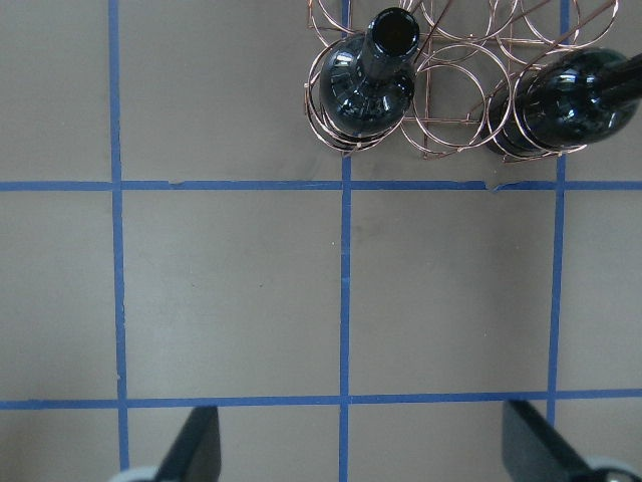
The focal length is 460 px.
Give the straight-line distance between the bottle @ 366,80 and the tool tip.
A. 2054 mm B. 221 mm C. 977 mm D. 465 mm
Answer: B
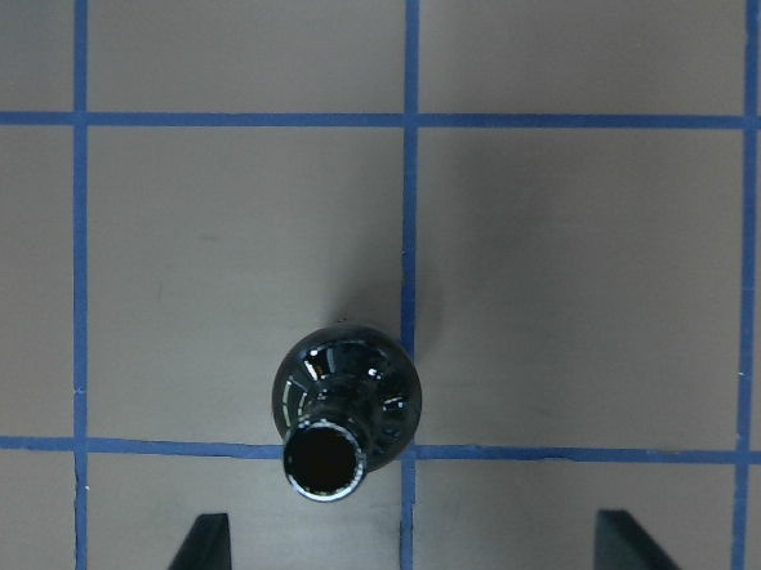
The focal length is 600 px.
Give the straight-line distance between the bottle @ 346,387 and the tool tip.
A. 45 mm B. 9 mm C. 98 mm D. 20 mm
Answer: C
